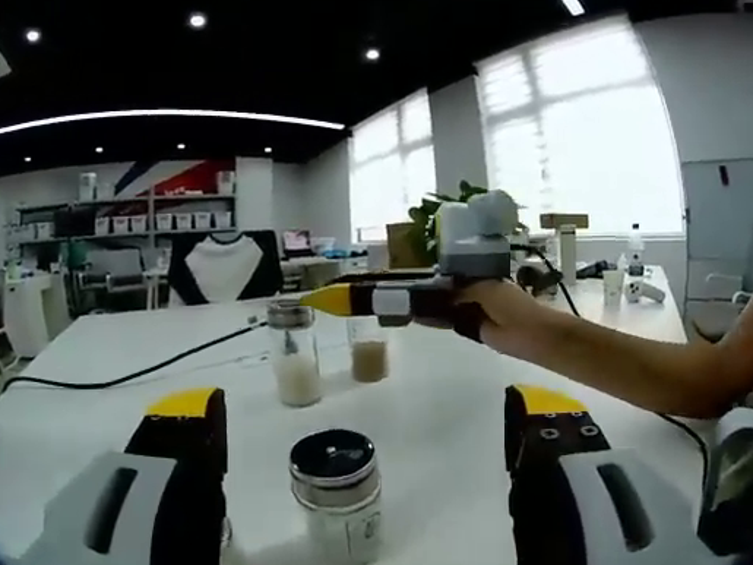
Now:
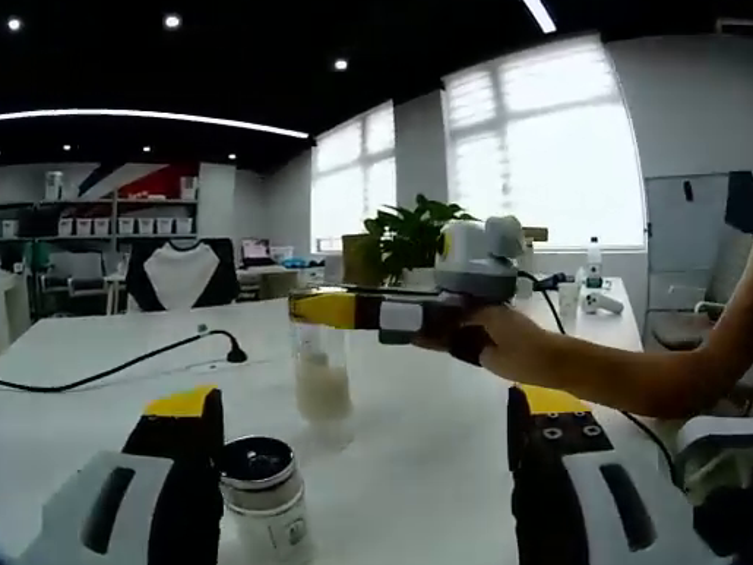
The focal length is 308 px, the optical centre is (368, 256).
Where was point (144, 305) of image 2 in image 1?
[187, 298]
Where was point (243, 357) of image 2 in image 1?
[295, 348]
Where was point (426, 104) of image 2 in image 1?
[460, 91]
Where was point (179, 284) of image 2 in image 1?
[222, 277]
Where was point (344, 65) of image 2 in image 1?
[376, 54]
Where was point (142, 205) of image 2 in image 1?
[179, 201]
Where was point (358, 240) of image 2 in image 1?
[404, 229]
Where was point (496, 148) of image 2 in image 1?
[533, 134]
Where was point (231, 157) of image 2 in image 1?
[267, 150]
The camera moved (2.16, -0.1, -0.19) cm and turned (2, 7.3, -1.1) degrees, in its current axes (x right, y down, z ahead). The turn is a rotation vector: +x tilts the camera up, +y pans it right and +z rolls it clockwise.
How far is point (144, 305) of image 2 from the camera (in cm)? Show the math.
Same point in image 1: (187, 298)
Lens distortion: too large to triangulate
Depth ≈ 90.9 cm
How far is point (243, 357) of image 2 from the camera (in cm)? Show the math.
Same point in image 1: (295, 348)
Lens distortion: too large to triangulate
Depth ≈ 48.1 cm
